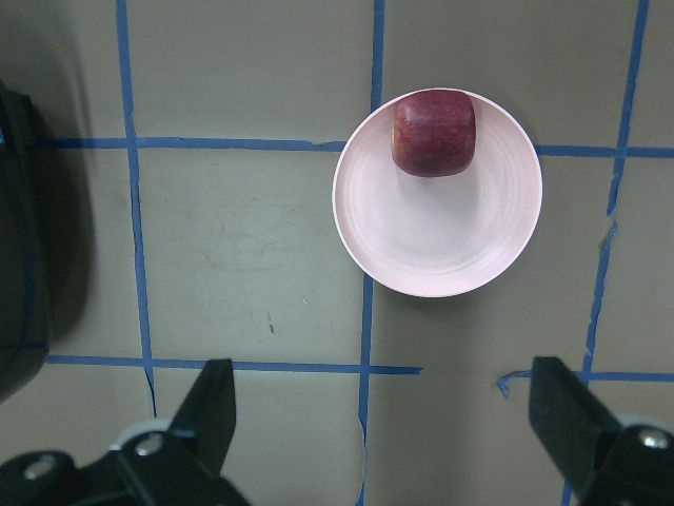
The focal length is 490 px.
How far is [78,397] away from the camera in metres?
0.554

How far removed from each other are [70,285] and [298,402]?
10.83 inches

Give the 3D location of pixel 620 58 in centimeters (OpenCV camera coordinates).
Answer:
(25.6, -17.9, 45.6)

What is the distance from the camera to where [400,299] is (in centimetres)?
51.7

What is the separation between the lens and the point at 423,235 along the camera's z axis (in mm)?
494

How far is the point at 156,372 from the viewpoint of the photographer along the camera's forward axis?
0.544 metres

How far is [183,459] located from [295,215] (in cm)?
41.5

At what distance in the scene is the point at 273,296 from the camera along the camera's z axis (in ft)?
1.705

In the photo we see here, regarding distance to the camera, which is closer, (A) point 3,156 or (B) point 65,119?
(A) point 3,156

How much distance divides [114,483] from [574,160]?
48.8 centimetres

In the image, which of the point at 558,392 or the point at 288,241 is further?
the point at 288,241

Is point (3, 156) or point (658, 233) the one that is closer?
point (3, 156)

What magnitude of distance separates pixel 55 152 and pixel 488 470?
576 mm

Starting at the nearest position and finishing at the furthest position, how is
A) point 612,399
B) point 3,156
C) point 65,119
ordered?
point 3,156, point 65,119, point 612,399

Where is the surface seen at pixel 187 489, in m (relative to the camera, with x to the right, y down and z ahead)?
(-0.027, 0.041, 0.085)

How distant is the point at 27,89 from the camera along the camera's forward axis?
475 mm

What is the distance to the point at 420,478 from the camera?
568 millimetres

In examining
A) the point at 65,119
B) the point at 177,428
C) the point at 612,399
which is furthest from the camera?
the point at 612,399

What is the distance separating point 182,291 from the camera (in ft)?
1.708

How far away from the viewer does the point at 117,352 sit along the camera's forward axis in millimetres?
539

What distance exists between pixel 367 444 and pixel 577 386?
0.477 meters

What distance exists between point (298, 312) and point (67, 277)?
246 mm

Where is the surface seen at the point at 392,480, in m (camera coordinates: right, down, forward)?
(0.054, 0.265, 0.570)
